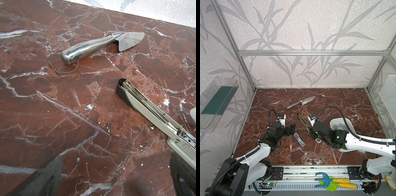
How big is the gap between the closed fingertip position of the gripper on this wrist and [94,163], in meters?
0.080

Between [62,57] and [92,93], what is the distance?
0.280 ft

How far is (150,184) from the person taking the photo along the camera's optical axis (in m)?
0.154

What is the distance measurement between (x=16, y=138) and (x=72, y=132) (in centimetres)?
7.1

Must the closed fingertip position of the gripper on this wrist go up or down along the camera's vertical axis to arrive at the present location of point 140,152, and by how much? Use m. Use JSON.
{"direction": "down", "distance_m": 0.034}

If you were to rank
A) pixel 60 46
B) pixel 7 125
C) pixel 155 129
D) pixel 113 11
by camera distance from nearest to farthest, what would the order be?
pixel 7 125, pixel 155 129, pixel 60 46, pixel 113 11

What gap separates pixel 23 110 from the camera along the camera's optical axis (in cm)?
18.7

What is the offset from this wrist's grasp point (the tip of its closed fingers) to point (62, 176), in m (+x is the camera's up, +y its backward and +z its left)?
(-0.044, -0.058, 0.059)

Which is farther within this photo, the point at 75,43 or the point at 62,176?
the point at 75,43

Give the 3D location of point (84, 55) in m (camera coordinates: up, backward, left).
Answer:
(0.084, -0.242, 0.026)

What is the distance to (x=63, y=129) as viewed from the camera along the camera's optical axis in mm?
180

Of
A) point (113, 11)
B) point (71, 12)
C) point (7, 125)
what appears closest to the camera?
point (7, 125)

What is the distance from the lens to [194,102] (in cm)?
24.5

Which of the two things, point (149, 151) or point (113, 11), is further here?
point (113, 11)

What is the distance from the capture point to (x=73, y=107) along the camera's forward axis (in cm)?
19.9

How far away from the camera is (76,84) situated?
0.223 metres

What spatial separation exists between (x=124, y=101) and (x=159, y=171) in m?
0.126

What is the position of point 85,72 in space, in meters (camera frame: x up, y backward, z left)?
(0.049, -0.239, 0.025)

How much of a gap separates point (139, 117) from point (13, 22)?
33.8 cm

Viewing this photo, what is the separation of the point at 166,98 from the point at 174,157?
7.60 inches

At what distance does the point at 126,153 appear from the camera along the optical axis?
17.1 cm

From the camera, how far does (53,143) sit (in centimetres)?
16.9

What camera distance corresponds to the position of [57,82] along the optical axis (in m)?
0.218

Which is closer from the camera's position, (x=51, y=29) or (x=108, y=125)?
(x=108, y=125)

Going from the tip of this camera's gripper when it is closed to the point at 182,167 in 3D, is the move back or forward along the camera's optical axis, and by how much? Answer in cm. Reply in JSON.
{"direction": "back", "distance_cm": 2.5}

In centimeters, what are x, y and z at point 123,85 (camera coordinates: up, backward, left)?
(2.1, -20.4, -4.9)

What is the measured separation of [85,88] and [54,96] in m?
0.055
